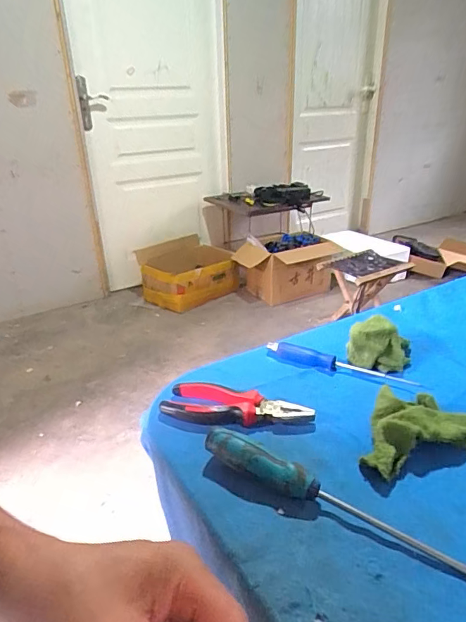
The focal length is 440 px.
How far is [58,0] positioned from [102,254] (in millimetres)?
1099

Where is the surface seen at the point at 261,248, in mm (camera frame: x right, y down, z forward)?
(140, -309, 2197)

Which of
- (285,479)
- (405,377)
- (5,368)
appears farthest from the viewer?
(5,368)

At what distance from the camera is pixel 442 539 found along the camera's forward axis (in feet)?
1.113

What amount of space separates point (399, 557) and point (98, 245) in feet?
7.096

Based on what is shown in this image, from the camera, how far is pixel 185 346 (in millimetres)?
1818

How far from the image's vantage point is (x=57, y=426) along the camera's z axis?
4.684 feet

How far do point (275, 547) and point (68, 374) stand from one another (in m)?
1.535

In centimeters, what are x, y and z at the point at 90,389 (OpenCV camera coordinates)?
(-51.5, 28.6, 160.7)

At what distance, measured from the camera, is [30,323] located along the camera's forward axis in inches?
81.69

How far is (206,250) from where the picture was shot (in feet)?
7.877

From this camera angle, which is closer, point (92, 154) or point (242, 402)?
point (242, 402)

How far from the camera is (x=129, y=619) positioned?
217mm

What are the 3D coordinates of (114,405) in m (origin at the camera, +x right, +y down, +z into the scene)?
(-0.410, 0.325, 1.533)

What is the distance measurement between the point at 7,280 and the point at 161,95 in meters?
1.245

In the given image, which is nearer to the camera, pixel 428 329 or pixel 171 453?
pixel 171 453

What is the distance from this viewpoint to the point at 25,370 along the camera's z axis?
174.2 cm

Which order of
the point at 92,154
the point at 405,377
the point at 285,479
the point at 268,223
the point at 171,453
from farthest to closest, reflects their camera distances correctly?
the point at 268,223, the point at 92,154, the point at 405,377, the point at 171,453, the point at 285,479

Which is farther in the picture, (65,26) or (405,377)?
(65,26)

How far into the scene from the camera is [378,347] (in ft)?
1.766

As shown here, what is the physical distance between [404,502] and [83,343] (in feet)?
5.740

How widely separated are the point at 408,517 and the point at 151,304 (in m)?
1.971

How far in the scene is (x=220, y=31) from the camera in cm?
207.0
